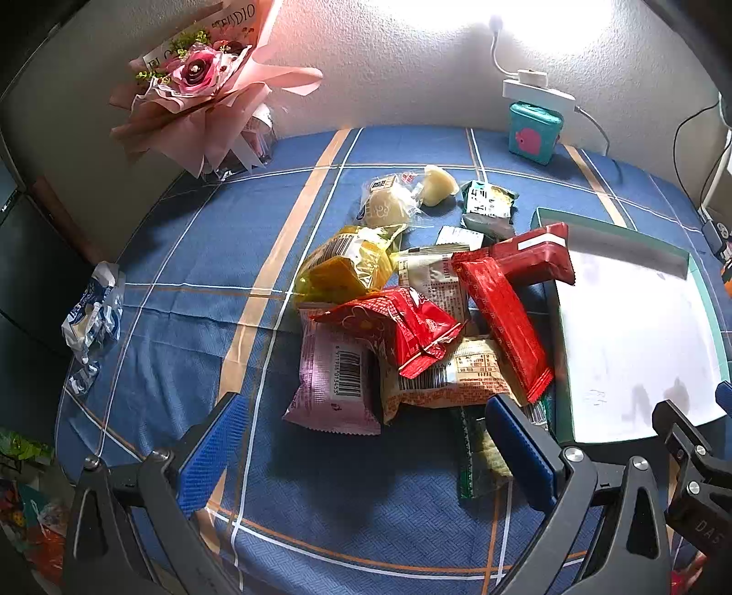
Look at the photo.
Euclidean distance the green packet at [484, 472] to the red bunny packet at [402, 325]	117 millimetres
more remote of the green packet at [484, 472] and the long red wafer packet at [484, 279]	the long red wafer packet
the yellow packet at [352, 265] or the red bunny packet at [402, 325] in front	the red bunny packet
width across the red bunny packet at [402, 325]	65 millimetres
